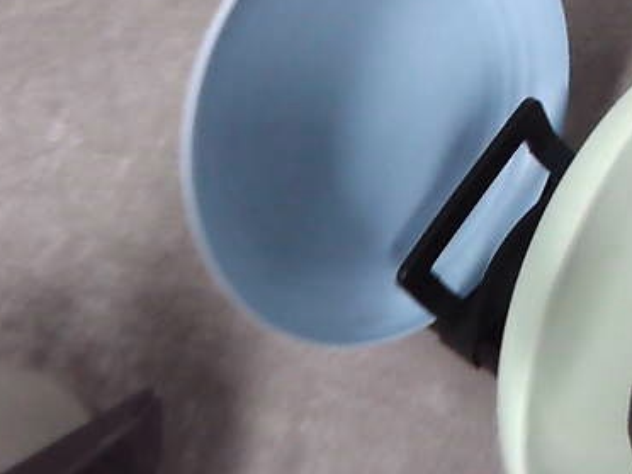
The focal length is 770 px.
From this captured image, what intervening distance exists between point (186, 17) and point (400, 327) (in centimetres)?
33.9

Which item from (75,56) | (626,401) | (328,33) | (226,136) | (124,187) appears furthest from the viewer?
(75,56)

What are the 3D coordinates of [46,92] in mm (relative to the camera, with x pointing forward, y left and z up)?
(632, 210, 114)

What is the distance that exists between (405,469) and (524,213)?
141mm

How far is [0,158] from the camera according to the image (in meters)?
0.623

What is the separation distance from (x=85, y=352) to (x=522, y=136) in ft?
1.014

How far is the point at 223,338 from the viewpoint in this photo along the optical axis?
461 millimetres

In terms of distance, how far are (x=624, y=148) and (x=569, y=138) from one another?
23.1cm

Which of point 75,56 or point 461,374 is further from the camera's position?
point 75,56

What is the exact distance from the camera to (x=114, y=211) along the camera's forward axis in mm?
544

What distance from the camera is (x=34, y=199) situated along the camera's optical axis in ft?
1.920

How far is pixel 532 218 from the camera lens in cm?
37.5

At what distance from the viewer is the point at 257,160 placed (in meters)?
0.309

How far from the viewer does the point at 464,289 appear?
0.371 metres

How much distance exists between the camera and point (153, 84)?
58.1 centimetres

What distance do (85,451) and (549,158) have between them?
1.007 ft

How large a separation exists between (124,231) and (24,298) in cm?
8.4

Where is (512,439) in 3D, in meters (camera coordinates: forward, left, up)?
(0.203, -0.053, -0.054)

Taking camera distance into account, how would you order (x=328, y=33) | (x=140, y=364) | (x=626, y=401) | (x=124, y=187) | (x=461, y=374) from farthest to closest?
(x=124, y=187)
(x=140, y=364)
(x=461, y=374)
(x=328, y=33)
(x=626, y=401)

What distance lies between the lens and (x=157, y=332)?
1.592ft

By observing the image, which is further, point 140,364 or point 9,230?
point 9,230

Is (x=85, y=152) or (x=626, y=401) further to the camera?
(x=85, y=152)

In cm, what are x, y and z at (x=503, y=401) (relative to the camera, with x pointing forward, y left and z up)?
(20.4, -5.1, -4.5)
